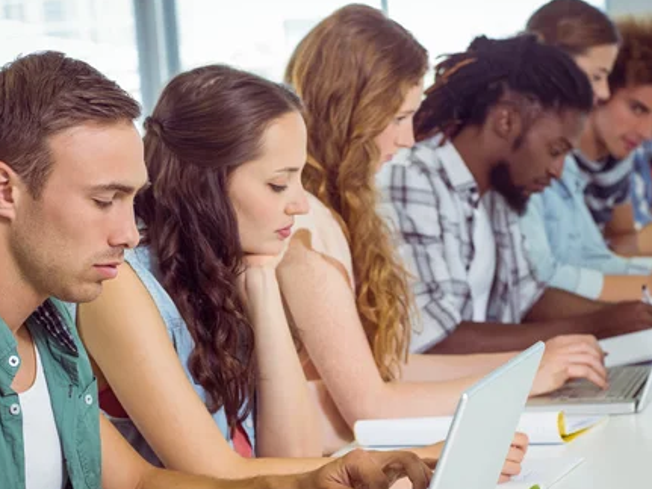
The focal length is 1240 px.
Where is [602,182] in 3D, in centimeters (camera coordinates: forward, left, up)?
(399, -89, 20)

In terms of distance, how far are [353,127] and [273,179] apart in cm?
45

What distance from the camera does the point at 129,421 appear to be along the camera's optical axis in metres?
1.59

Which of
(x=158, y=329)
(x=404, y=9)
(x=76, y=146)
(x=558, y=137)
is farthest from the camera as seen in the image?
(x=404, y=9)

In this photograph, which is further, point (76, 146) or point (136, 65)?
point (136, 65)

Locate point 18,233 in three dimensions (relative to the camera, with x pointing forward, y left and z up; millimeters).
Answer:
(1166, 287, 10)

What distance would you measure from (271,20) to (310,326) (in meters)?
5.06

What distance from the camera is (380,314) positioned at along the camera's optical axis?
2.08 m

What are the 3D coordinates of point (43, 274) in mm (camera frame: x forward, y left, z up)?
(1181, 268, -29)

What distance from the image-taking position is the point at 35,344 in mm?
1281

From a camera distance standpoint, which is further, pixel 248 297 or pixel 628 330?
pixel 628 330

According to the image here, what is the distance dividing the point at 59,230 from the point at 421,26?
5486mm

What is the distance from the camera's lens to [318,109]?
2.14m

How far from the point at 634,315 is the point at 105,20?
484 centimetres

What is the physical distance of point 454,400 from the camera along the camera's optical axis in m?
1.91

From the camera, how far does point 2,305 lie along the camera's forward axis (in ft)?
3.90

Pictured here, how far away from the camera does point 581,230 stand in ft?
11.8

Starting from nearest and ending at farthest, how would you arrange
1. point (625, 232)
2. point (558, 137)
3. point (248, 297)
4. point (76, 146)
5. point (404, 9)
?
point (76, 146) → point (248, 297) → point (558, 137) → point (625, 232) → point (404, 9)

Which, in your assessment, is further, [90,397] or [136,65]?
[136,65]

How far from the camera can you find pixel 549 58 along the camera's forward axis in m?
2.70

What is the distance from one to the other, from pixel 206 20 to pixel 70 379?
5673 millimetres

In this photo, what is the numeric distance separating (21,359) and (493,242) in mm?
1670

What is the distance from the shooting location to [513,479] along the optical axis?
1436 mm
